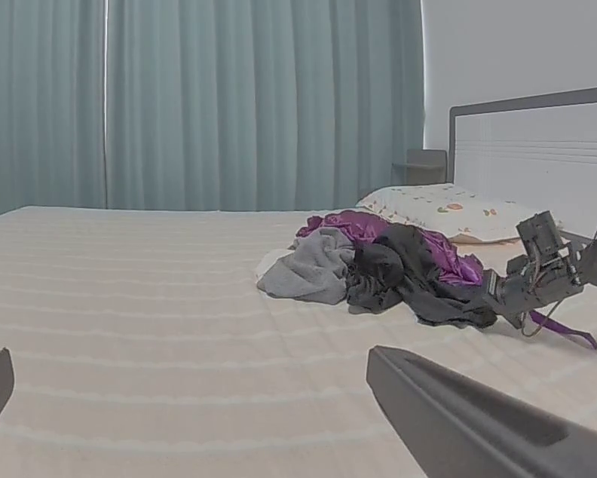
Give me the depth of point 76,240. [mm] 1029 millimetres.
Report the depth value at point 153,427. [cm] 38.1 centimetres.
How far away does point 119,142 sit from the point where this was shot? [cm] 177.9 centimetres.
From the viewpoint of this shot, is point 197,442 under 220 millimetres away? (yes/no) No.
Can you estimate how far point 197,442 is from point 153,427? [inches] 2.0 inches.
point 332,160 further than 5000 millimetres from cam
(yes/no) No.
